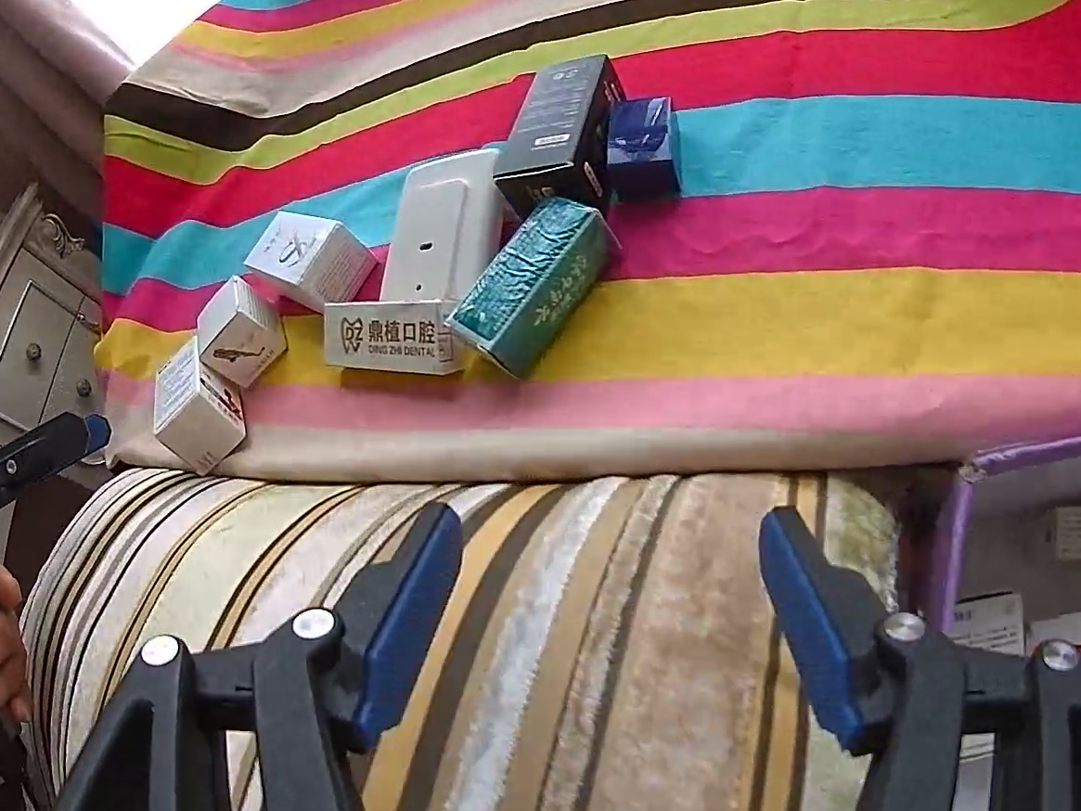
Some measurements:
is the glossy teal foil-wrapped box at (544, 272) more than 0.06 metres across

no

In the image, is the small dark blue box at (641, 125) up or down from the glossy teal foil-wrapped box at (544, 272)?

up

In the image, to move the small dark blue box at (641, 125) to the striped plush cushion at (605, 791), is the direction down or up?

down

